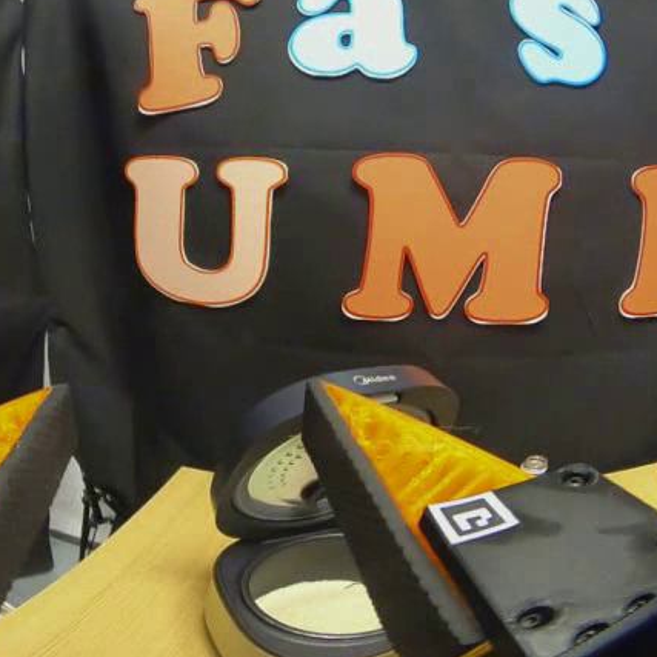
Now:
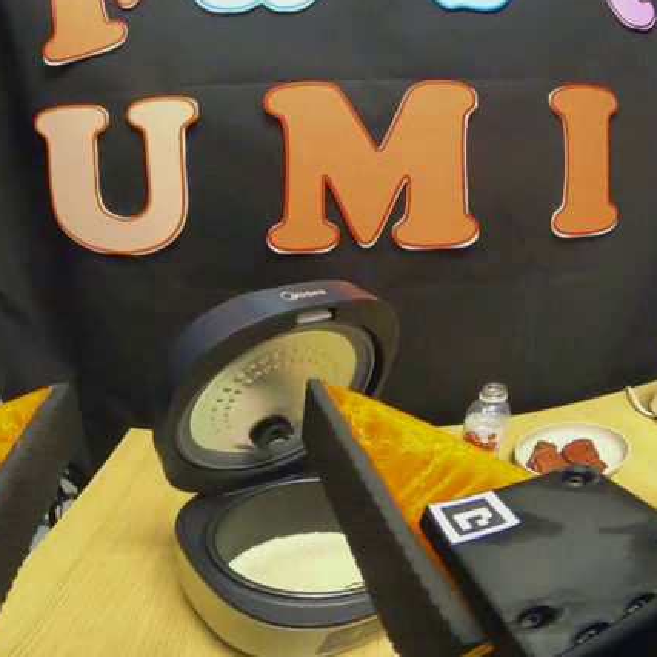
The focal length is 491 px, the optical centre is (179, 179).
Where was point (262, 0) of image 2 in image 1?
[357, 65]
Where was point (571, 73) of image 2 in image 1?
[655, 151]
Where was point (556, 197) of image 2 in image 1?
[627, 278]
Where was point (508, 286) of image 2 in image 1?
[568, 361]
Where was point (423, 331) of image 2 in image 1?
[479, 402]
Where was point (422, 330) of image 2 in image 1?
[478, 401]
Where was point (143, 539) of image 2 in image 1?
[177, 571]
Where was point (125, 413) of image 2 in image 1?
[180, 452]
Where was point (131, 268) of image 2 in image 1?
[206, 318]
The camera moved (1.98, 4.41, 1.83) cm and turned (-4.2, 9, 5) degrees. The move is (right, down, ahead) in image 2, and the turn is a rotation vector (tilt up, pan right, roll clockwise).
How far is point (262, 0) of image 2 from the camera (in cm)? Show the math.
Same point in image 1: (357, 65)
Lens distortion: too large to triangulate
Depth by eye ≈ 79.3 cm
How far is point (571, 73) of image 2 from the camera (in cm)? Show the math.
Same point in image 1: (655, 151)
Lens distortion: too large to triangulate
Depth by eye ≈ 65.1 cm
